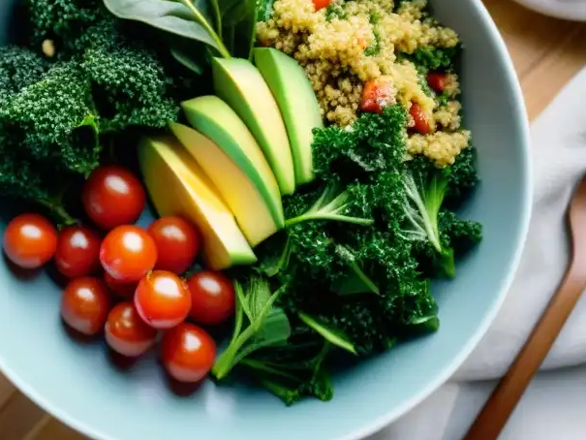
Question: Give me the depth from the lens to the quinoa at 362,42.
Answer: 49.1 cm.

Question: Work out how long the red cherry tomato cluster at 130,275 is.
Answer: 8.5 cm.

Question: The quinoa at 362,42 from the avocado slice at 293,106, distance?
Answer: 3.3 cm.

